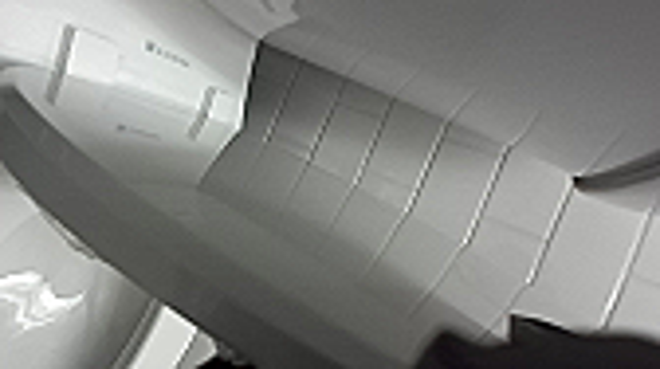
Which is nearer to us in this shot, the surface at column 610, row 268 or the surface at column 202, row 56? Tell me briefly.
The surface at column 202, row 56, I think.

How far away from the viewer does the surface at column 253, row 119 sit? Tell me briefly.
Estimated at 23.7 in.

Next, the distance between the surface at column 418, row 155 and the surface at column 186, row 49. Tell me briefly.
Just about 13.1 in.

